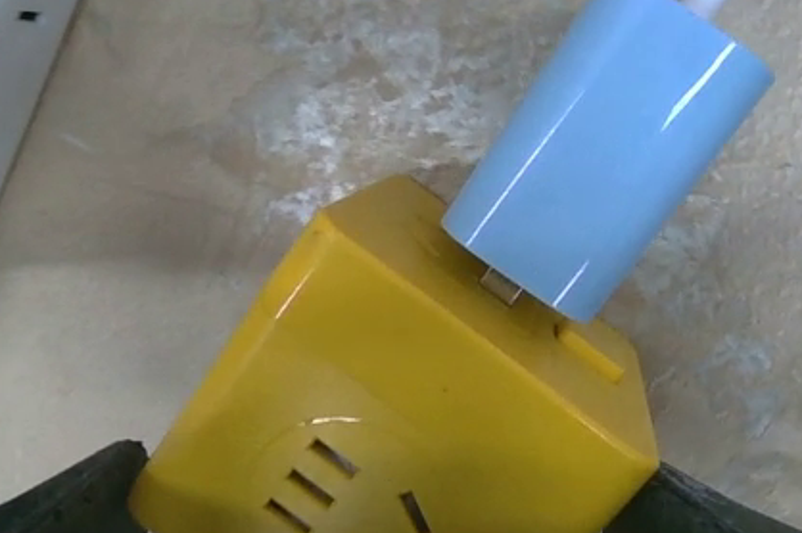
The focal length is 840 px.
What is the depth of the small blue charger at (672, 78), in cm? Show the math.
Actual size ~ 2.6 cm
Opposite edges: (581, 10), (738, 127)
Size in pixels = sqrt((738 - 581)**2 + (127 - 10)**2) = 196 px
Depth = focal length * actual size / size in pixels = 840 * 2.6 / 196 = 11.1 cm
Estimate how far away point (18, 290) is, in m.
0.193
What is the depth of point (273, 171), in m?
0.172
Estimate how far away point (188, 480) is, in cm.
12.3
